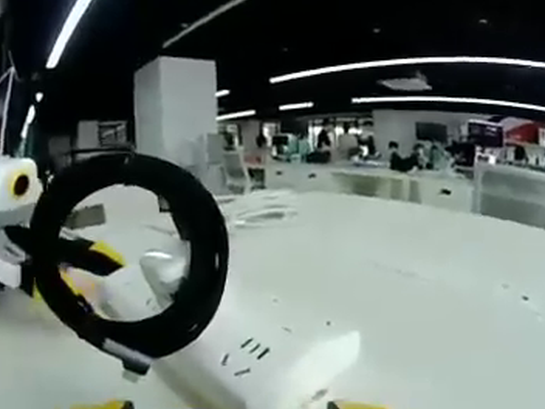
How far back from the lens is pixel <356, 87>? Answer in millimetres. ~5020 millimetres
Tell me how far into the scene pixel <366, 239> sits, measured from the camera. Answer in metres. ~0.488 metres
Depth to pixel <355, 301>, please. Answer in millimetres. ~281 millimetres
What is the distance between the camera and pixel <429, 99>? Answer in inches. ~188.7 inches
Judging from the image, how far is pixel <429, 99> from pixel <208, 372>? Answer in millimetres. ~5668 millimetres
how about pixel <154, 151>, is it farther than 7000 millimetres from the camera No
